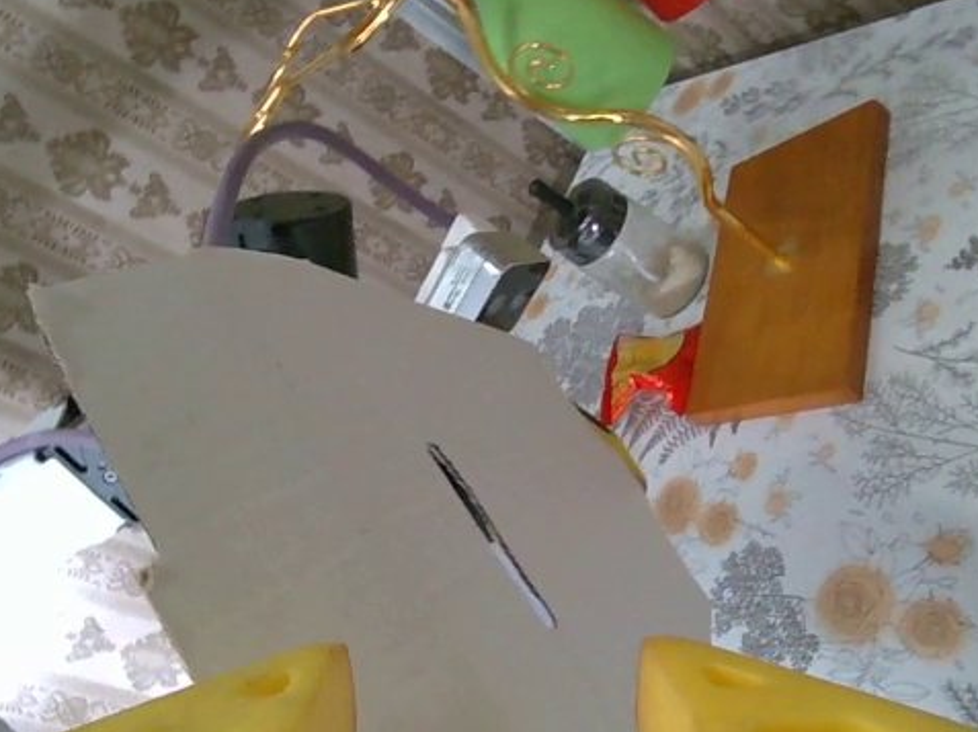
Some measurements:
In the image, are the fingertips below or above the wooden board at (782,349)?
Below.
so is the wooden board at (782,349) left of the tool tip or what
no
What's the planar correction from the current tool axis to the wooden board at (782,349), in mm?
184 mm right and 124 mm down.
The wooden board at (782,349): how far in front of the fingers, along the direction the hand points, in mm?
380 mm forward.
